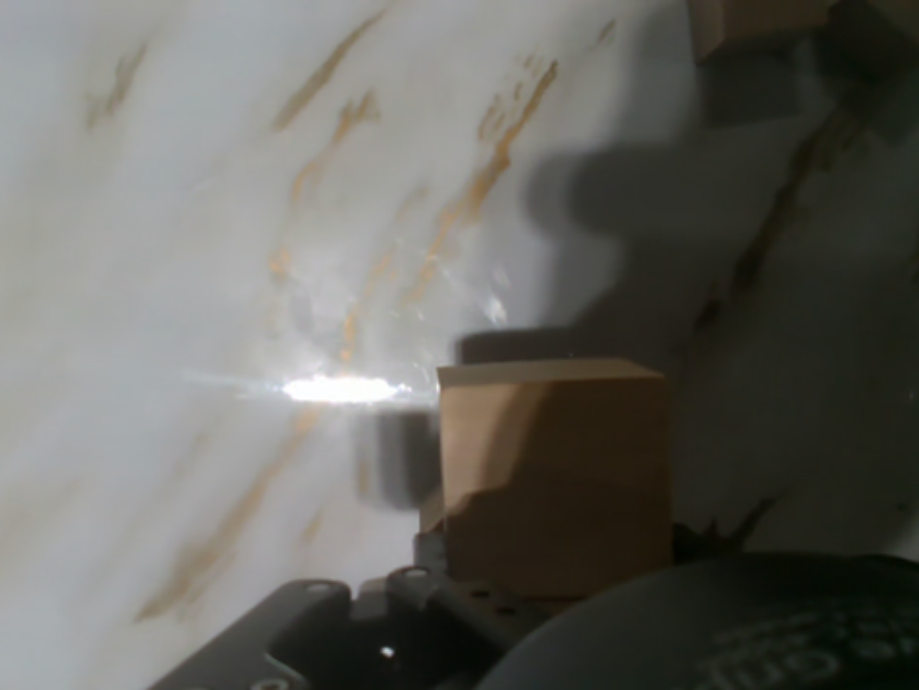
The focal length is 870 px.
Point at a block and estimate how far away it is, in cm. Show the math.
Pixel: (548, 516)
Endpoints: (443, 480), (670, 480)
Size in the image = 670 - 443 = 227 px
Actual size ≈ 5.0 cm
Depth = focal length * actual size / size in the image = 870 * 5.0 / 227 = 19.2 cm
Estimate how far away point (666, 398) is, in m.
0.19
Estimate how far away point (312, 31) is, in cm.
28.2
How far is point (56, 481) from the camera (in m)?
0.29
